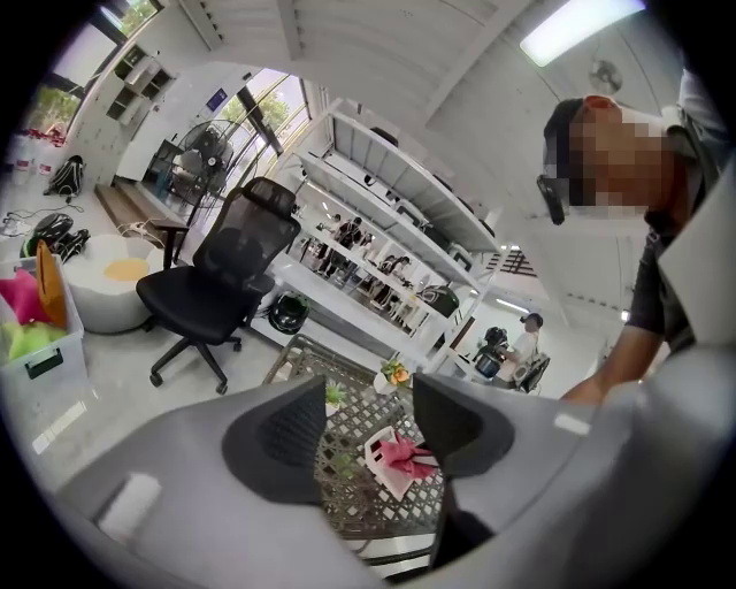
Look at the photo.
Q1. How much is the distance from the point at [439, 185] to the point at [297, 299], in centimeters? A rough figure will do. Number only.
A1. 153

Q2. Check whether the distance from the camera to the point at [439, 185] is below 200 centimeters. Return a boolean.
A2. True

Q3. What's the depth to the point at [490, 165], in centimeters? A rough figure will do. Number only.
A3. 157

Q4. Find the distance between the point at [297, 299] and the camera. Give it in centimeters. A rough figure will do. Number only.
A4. 149

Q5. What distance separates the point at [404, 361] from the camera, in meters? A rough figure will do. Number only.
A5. 2.01

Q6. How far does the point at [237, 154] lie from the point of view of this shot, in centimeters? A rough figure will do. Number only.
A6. 329

